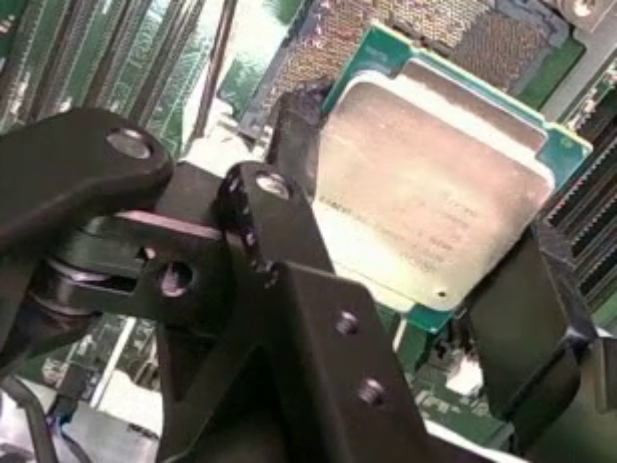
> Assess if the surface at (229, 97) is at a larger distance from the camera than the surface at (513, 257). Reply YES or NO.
YES
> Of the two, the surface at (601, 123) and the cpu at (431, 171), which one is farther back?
surface at (601, 123)
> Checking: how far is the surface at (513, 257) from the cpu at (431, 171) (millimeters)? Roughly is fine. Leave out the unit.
24
